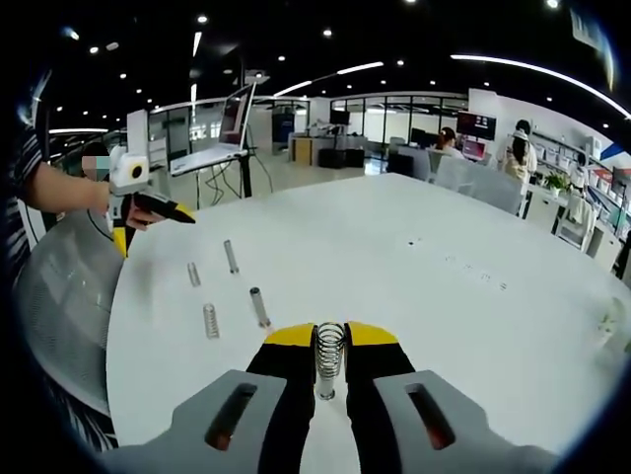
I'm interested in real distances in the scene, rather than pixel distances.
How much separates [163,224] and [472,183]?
3.943 ft

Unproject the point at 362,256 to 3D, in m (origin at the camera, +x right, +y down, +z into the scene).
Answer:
(0.071, 0.040, 0.371)

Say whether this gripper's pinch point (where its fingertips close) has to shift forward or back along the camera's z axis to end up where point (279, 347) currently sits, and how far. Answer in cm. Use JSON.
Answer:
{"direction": "back", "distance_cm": 4.7}

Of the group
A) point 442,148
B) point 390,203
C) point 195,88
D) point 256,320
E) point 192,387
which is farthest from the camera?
point 195,88

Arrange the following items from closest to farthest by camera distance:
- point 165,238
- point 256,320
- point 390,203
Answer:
point 256,320 < point 165,238 < point 390,203

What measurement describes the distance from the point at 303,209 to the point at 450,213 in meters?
0.457

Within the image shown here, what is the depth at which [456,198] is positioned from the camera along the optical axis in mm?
725

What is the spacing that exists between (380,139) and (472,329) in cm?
604.7

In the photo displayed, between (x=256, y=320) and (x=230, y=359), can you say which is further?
(x=256, y=320)

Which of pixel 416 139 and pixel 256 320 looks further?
pixel 416 139

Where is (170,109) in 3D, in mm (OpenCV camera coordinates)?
(-3957, -3229, 3584)

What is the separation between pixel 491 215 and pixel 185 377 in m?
0.905

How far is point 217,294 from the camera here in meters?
0.274

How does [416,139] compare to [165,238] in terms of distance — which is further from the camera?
[416,139]

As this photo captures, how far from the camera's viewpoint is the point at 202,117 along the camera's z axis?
13.641ft

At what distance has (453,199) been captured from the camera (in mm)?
707

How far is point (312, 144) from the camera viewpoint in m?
4.929

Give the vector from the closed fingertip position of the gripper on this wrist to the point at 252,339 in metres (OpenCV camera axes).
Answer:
(-0.086, 0.061, 0.088)

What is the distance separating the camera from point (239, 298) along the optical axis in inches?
10.68

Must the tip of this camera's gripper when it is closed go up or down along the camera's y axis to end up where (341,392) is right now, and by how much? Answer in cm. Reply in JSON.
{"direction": "down", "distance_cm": 9.0}

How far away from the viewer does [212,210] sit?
56.8cm

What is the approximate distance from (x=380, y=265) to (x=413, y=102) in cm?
614.6

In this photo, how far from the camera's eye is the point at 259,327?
23.0cm

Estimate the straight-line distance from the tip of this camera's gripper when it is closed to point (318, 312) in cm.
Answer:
13.6

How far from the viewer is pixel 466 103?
12.135ft

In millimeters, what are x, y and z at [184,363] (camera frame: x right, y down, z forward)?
(-157, 148, 164)

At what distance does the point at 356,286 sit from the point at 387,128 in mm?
5975
